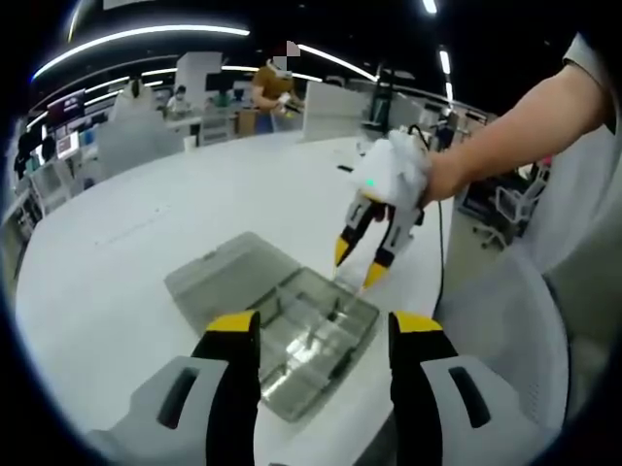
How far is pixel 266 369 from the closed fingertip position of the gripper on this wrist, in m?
0.14

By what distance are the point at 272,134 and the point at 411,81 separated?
4.50m

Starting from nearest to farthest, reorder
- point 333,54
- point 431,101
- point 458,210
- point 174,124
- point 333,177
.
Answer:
point 333,177 → point 174,124 → point 458,210 → point 333,54 → point 431,101

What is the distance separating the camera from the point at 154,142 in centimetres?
80.1

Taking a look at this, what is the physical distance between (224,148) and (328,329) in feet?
3.33

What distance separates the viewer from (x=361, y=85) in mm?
4126

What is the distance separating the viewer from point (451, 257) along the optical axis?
1.80m

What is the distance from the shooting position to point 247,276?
0.29m

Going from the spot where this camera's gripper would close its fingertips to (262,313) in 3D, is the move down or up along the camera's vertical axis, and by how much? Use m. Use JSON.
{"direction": "down", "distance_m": 0.055}

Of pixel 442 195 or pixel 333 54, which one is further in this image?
pixel 333 54

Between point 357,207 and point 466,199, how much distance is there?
3285mm

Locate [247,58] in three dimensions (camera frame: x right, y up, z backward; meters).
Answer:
(-1.504, 3.458, -3.007)

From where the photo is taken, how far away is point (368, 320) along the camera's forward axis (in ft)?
0.75

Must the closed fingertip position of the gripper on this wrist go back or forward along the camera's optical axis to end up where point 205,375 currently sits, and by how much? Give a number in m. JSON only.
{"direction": "back", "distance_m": 0.075}

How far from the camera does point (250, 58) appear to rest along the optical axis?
303.9cm

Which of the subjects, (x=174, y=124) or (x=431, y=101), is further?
(x=431, y=101)

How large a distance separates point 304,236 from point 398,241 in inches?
8.07

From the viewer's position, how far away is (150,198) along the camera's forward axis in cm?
45.1

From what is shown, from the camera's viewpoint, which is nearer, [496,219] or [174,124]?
[174,124]

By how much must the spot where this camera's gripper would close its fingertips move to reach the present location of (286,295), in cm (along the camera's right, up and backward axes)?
(-3.7, -2.9, -10.2)

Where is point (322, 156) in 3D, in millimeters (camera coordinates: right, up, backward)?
(9, 318, -908)

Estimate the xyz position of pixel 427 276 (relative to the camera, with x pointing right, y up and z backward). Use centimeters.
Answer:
(19.9, -9.3, -34.1)

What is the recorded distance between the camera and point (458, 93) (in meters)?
3.37

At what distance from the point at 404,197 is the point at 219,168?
27.09 inches

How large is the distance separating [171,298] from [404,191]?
0.34 meters

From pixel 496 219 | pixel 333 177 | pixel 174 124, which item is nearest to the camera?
pixel 333 177

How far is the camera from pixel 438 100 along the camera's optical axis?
12.246 ft
